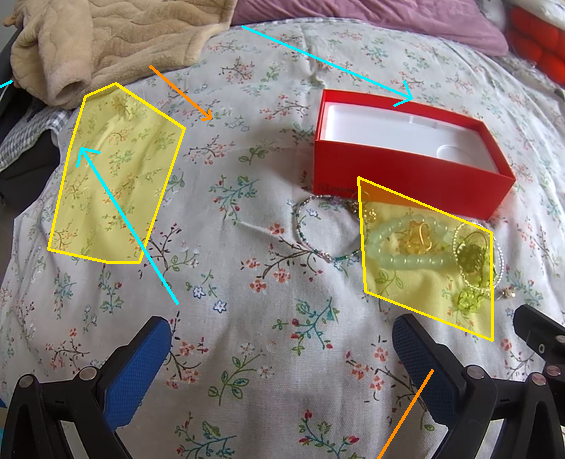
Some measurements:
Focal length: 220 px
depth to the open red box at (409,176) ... 0.182m
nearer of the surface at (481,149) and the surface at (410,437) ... the surface at (410,437)
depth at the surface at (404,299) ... 0.168m
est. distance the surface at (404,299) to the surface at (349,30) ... 0.488m
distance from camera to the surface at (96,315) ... 0.180m
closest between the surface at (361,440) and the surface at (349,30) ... the surface at (361,440)
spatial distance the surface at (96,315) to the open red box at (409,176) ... 0.293m
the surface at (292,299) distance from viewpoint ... 0.173m
